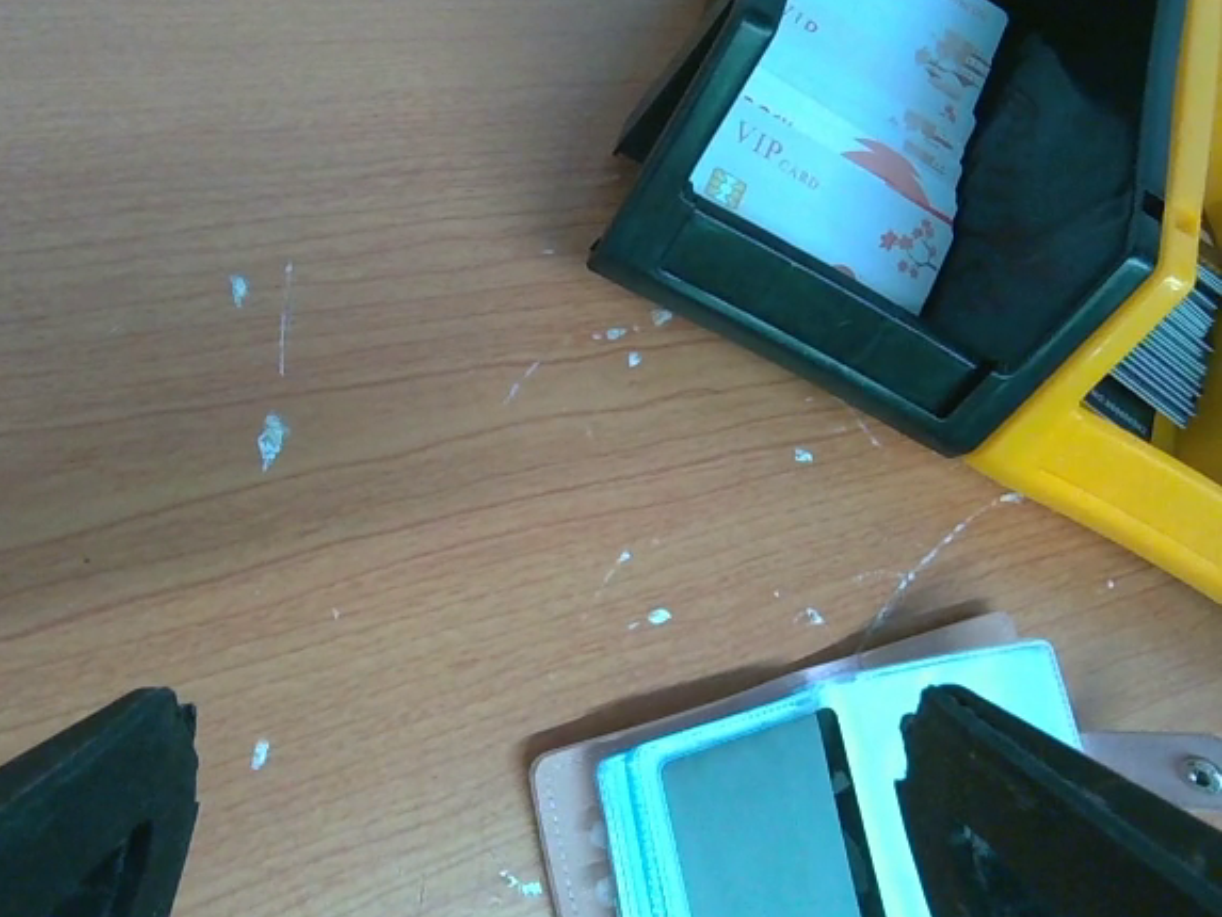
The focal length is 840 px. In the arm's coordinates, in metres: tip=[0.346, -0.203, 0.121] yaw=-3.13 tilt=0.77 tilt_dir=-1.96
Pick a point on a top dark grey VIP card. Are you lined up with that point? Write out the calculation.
Top dark grey VIP card: pixel (775, 860)
Spot straight below the gripper: (380, 700)
Error right in the picture ~ 0.095 m
Error up in the picture ~ -0.038 m
Picture right, in the arm's axes = (cos(yaw), sin(yaw)) = (cos(-3.13), sin(-3.13)) = (-1.000, -0.012)
Picture up, in the arm's axes = (-sin(yaw), cos(yaw)) = (0.012, -1.000)
Move = error right * picture right + error up * picture up = 0.095 * (-1.000, -0.012) + (-0.038) * (0.012, -1.000) = (-0.095, 0.037) m
Target = tip + move = (0.346, -0.203) + (-0.095, 0.037) = (0.251, -0.166) m
Length of the move = sqrt((-0.095)**2 + 0.037**2) = 0.102 m
Lined up (within 0.02 m)? 0.102 >= 0.02, so no
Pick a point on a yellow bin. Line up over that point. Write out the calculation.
Yellow bin: pixel (1148, 495)
Spot straight below the gripper: (380, 700)
Error right in the picture ~ 0.196 m
Error up in the picture ~ 0.051 m
Picture right, in the arm's axes = (cos(yaw), sin(yaw)) = (cos(-3.13), sin(-3.13)) = (-1.000, -0.012)
Picture up, in the arm's axes = (-sin(yaw), cos(yaw)) = (0.012, -1.000)
Move = error right * picture right + error up * picture up = 0.196 * (-1.000, -0.012) + 0.051 * (0.012, -1.000) = (-0.195, -0.053) m
Target = tip + move = (0.346, -0.203) + (-0.195, -0.053) = (0.151, -0.256) m
Length of the move = sqrt((-0.195)**2 + (-0.053)**2) = 0.202 m
Already lined up (within 0.02 m)? 0.202 >= 0.02, so no
